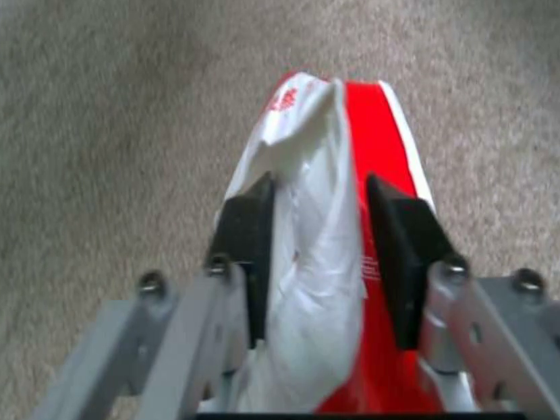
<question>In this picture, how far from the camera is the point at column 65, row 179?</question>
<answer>approx. 0.184 m</answer>
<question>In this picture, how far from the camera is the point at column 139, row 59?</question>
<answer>approx. 0.207 m</answer>
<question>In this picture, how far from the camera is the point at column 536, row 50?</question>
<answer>approx. 0.183 m</answer>
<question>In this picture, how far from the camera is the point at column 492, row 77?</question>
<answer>approx. 0.180 m</answer>
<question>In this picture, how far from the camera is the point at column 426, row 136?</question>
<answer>approx. 0.172 m</answer>
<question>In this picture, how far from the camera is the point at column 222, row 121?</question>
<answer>approx. 0.187 m</answer>
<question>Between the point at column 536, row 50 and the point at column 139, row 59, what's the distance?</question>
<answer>approx. 0.241 m</answer>
